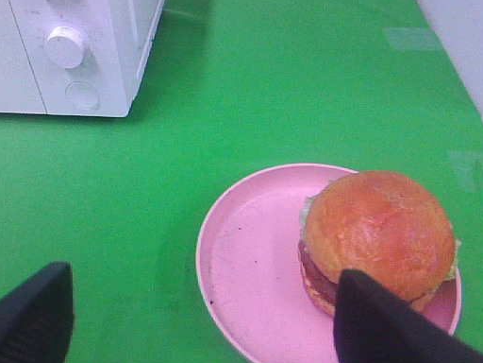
> Would panning the wrist camera slightly left bring the burger nearer the image centre?
Options: no | yes
no
> Could the gripper sweep through the whole right half of the photo and hit the burger?
Options: no | yes
yes
